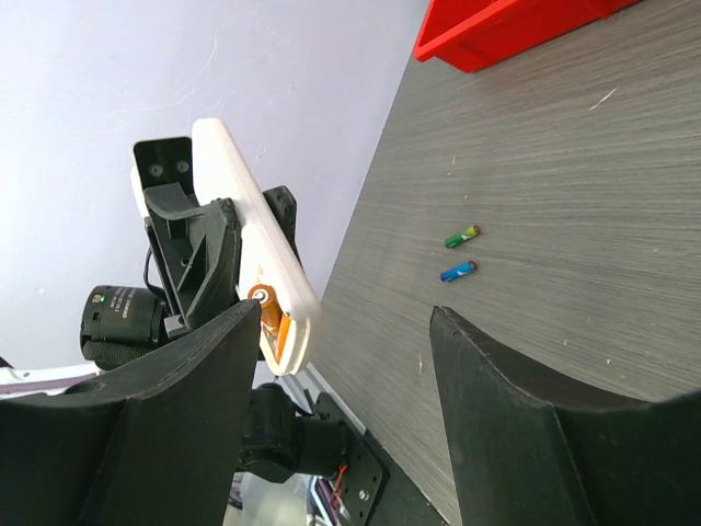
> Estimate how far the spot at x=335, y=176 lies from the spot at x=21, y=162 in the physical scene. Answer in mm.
About 473mm, straight-line.
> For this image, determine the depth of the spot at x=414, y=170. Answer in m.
Roughly 0.591m from the viewpoint.
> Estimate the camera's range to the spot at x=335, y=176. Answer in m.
It's about 0.778m away.
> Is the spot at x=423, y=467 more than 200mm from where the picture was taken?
Yes
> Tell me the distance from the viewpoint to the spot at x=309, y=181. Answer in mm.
The camera is 762mm from the spot at x=309, y=181.
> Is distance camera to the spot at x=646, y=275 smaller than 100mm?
No
